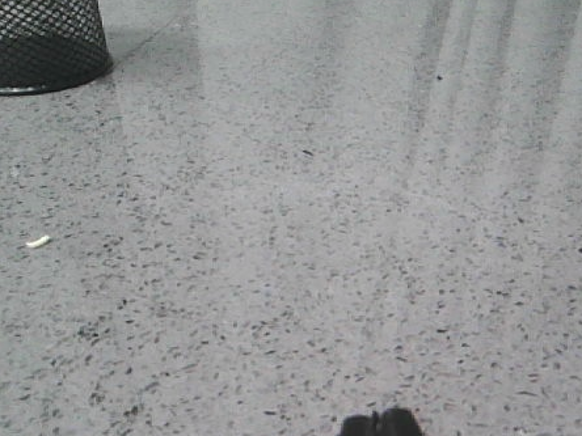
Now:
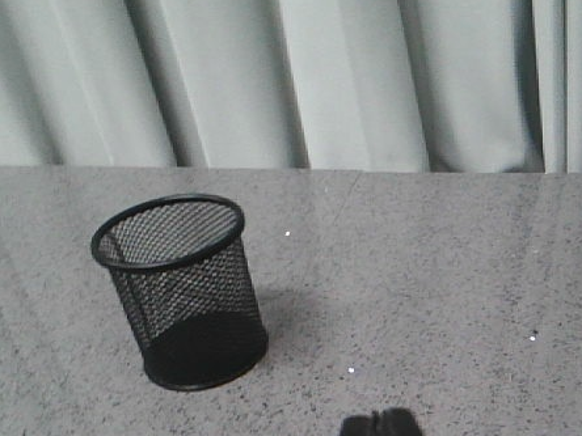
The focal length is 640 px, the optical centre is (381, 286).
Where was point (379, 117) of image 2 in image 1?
out of view
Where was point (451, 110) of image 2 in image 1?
out of view
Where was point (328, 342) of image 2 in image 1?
[190, 71]
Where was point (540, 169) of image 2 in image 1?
out of view
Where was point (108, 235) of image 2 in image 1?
out of view
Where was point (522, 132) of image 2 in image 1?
out of view
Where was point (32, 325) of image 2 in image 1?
out of view
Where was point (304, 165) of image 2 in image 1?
out of view
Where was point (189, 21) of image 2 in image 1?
out of view
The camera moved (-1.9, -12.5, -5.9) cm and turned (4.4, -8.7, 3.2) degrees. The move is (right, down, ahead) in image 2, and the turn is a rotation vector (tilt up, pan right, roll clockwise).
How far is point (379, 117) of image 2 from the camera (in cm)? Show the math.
Match in image 1: out of view, so can't triangulate
Estimated depth: about 64.0 cm
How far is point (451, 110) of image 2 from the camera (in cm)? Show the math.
Match in image 1: out of view, so can't triangulate
Estimated depth: about 66.9 cm
